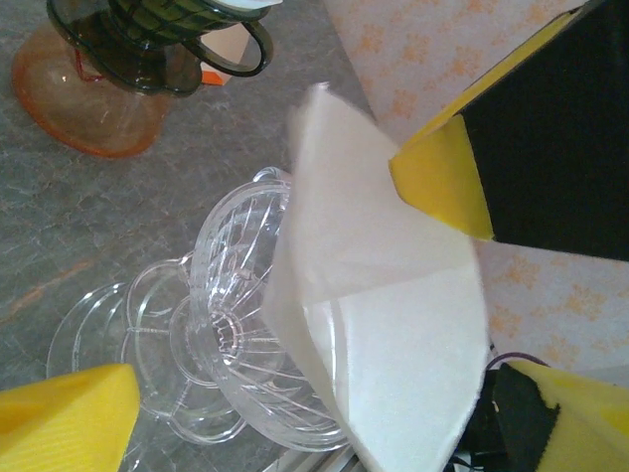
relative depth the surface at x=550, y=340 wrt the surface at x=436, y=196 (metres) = 0.528
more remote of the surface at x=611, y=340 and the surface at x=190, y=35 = surface at x=611, y=340
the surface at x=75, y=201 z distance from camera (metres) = 0.272
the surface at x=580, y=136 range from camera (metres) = 0.084
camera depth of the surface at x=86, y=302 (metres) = 0.254
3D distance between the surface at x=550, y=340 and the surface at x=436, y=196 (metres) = 0.661
